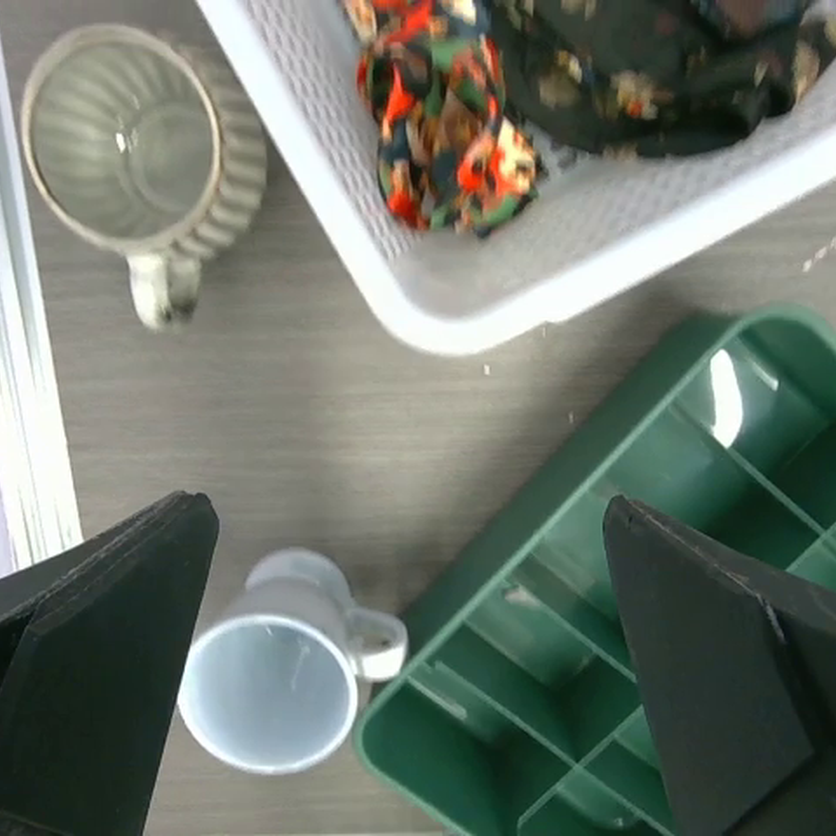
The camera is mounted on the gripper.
If something struck the tray @ (756, 431) on its left as seen in the photo, would the tray @ (756, 431) move toward the edge or the middle of the frame?
[1] the edge [2] the middle
[1]
If the gripper is at the image centre, which way, right or left, must it move in the image to reach the tray @ (756, 431)?
[1] left [2] right
[2]
